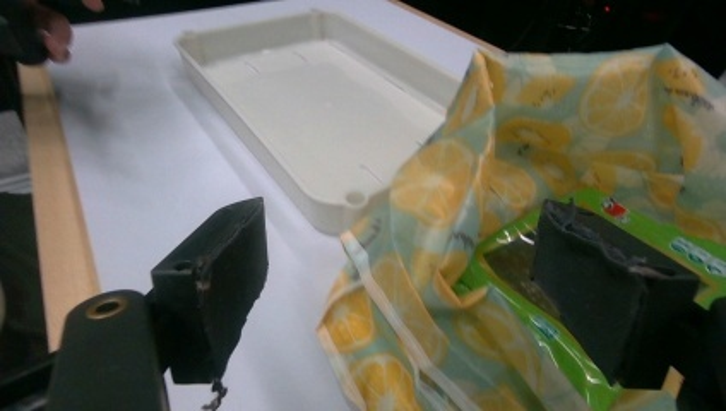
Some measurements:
> Check whether the distance from the camera to pixel (389, 379) is below 30 cm.
Yes
> Find the distance between pixel (430, 379) and pixel (505, 40). (in cm) Leave out the unit.
163.7
> Which object, pixel (223, 242) or pixel (476, 297), has more distance to the camera?
pixel (476, 297)
> How far from the camera would you say pixel (430, 379) is (cm)? Leave out the unit.
15.5
> Distance of pixel (505, 40) from the lens (cm)? Leave out the unit.
150.4
